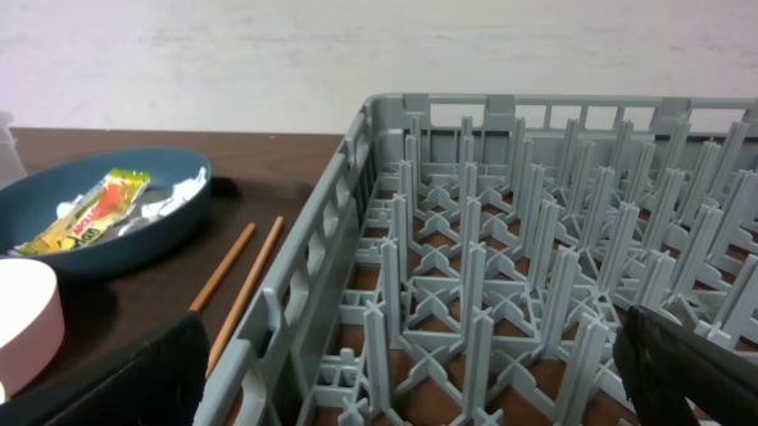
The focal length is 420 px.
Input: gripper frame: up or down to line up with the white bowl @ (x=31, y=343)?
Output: down
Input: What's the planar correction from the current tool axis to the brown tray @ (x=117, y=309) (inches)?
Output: left by 9 and down by 6
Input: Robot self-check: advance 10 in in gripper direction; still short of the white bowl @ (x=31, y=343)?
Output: no
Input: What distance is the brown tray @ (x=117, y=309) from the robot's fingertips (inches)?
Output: 13
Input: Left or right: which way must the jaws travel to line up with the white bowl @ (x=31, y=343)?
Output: left
